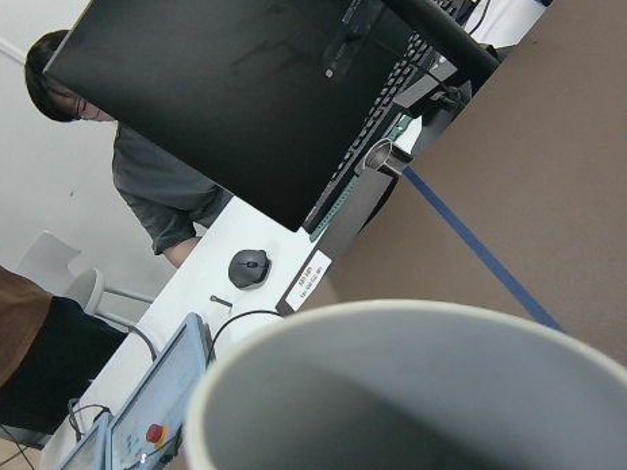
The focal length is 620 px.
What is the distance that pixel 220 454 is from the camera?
0.454 feet

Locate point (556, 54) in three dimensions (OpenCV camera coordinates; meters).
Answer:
(0.228, -0.170, 0.573)

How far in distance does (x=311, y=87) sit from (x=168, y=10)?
0.17 metres

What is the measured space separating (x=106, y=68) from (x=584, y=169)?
1.463 ft

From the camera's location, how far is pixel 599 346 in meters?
0.40

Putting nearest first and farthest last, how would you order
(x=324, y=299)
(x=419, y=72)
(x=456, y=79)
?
1. (x=324, y=299)
2. (x=456, y=79)
3. (x=419, y=72)

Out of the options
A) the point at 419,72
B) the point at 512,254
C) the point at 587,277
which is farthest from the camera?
the point at 419,72

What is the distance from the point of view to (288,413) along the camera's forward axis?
0.505ft

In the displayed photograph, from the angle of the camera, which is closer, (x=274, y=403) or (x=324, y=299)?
(x=274, y=403)

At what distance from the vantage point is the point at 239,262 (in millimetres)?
1100

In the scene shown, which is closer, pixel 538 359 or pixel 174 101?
pixel 538 359

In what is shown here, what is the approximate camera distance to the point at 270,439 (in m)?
0.15

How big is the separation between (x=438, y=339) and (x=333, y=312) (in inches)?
1.07

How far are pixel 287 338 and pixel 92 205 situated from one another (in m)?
2.62

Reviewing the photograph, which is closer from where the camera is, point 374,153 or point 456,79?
point 456,79

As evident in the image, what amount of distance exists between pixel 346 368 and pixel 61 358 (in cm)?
186.3

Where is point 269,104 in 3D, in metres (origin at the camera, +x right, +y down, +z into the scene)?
(-0.048, -0.145, 0.695)

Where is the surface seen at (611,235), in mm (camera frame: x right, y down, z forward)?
(210, 1, 429)

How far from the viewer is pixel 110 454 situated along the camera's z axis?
3.790 ft

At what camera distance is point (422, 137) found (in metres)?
0.82

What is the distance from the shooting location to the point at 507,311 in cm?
47.1

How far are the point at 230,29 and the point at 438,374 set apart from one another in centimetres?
57.3

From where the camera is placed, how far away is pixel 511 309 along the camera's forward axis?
46.9 centimetres
